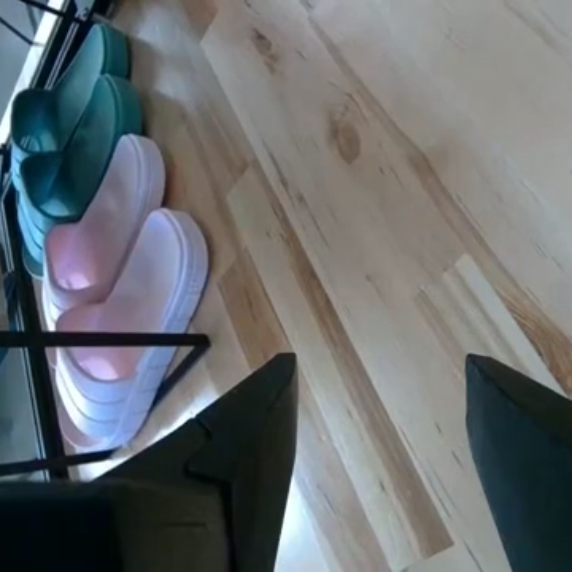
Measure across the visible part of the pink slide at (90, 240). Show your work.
Physical size ≈ 18.7 cm
Edges: (46, 320), (148, 140)
Apparent size = √((148 - 46)² + (320 - 140)²) = 207 px
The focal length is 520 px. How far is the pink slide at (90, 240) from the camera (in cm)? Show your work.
Depth = focal length × physical size / apparent size = 520 × 18.7 / 207 = 47.0 cm
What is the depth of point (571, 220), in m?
0.224
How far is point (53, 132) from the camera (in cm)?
59.1
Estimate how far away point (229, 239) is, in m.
0.390
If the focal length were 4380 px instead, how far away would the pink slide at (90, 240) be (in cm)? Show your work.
Depth = focal length × physical size / apparent size = 4380 × 18.7 / 207 = 395.7 cm
